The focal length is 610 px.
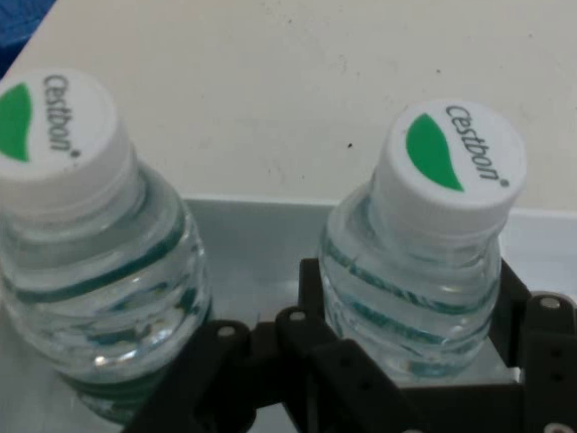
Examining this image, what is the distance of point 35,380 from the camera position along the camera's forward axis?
26.2 cm

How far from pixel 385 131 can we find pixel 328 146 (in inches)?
1.51

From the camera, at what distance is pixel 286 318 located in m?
0.14

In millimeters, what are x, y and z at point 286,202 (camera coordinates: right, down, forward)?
(-1, -6, 256)

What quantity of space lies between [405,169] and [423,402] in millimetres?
48

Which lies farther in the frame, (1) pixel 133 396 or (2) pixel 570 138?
(2) pixel 570 138

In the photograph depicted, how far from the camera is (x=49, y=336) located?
17.3 centimetres

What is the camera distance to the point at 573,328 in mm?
137

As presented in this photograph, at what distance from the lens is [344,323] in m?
0.17

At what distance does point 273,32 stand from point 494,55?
0.504 feet

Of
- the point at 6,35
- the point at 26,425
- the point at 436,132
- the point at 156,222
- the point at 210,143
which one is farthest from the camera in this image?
the point at 6,35

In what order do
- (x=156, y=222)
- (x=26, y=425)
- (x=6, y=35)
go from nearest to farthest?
(x=156, y=222) < (x=26, y=425) < (x=6, y=35)

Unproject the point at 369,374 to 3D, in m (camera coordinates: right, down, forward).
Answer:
(0.015, 0.029, 0.110)

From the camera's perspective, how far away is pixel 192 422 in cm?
10.7

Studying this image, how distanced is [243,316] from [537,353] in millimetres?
203

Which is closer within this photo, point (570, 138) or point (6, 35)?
point (570, 138)

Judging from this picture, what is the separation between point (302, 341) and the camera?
0.13 metres

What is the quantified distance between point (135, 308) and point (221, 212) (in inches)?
3.83

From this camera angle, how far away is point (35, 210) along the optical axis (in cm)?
13.3

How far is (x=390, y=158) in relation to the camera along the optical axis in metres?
0.13

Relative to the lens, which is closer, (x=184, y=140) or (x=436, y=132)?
(x=436, y=132)

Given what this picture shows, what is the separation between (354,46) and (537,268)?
200 mm

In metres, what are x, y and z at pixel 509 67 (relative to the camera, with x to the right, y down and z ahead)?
(0.151, -0.102, 0.415)
